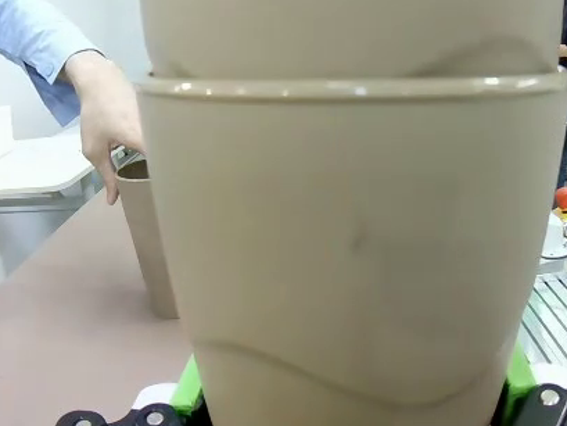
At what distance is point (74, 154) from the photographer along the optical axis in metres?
1.35

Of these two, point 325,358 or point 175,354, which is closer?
point 325,358

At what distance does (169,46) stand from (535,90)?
0.05 m

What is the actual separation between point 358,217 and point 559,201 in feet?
3.32

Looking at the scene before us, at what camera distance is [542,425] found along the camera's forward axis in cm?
8.2

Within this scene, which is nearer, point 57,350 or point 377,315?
point 377,315

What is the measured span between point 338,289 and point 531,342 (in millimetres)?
704

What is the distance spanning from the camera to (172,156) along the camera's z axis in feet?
0.23

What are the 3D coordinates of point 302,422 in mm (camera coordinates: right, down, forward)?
(3, 36, 82)

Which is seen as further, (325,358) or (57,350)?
(57,350)

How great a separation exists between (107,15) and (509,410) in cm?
347.1

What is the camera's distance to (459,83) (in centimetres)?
5.6

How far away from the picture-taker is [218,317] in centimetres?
7.9

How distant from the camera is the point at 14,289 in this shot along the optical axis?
59.8cm

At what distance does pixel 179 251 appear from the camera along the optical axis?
0.261 ft

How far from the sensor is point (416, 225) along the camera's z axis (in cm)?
6.3

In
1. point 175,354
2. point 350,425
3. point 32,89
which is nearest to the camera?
point 350,425

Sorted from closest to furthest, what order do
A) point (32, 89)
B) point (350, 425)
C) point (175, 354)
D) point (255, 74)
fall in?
point (255, 74)
point (350, 425)
point (175, 354)
point (32, 89)

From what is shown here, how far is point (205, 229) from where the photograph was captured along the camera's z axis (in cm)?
7.2

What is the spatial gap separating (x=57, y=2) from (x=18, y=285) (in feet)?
7.57

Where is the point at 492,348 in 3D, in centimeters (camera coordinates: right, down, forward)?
(3.6, 2.4, 8.0)

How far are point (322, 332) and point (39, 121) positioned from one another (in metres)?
2.55

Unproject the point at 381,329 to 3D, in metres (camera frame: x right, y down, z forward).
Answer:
(0.014, 0.017, 0.070)
